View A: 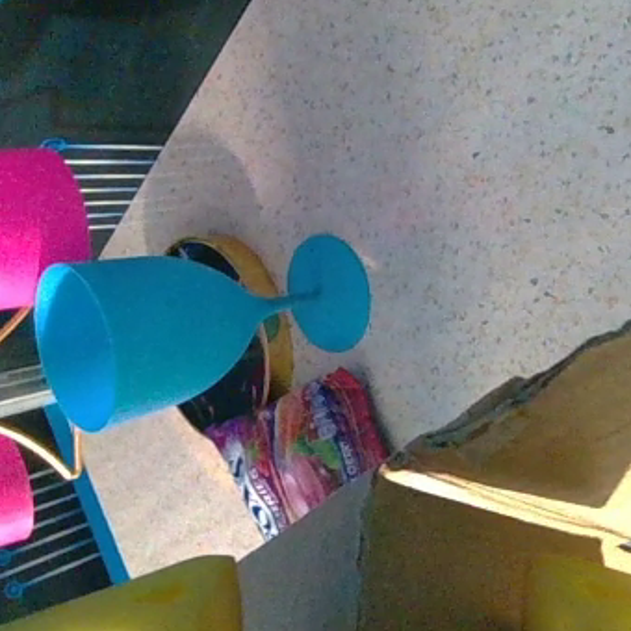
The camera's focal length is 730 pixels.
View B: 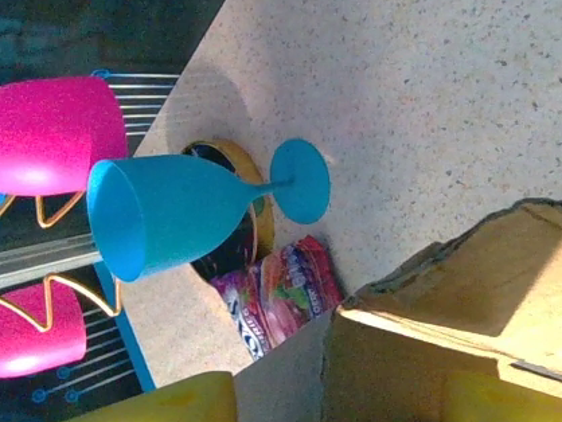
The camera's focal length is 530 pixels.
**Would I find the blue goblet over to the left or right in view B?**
left

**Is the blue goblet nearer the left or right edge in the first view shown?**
left

